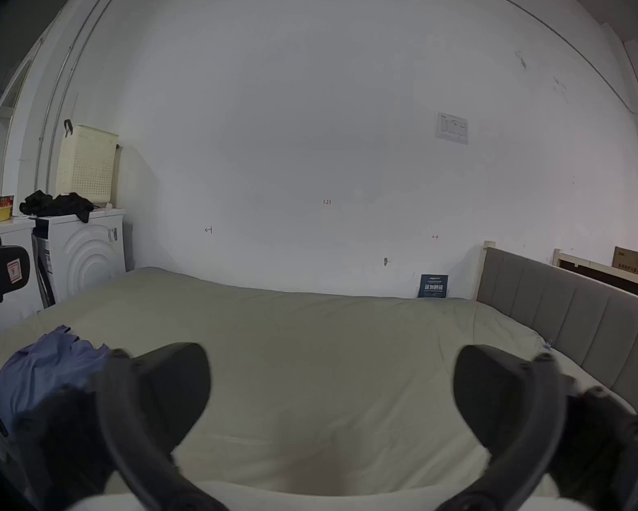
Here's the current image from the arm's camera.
true distance the spot at x=209, y=306 to the spot at x=466, y=261	1.346 m.
the spot at x=342, y=196 depth from viewpoint	1.128 m.
Euclidean the spot at x=342, y=196–the spot at x=358, y=277	0.430 m.
distance from camera to the spot at x=209, y=306	0.875 m.
depth at the spot at x=358, y=277	1.206 m.
camera depth of the spot at x=218, y=240	1.197 m.
the spot at x=358, y=171 z-depth	1.101 m.
the spot at x=466, y=261 observed depth	1.169 m.
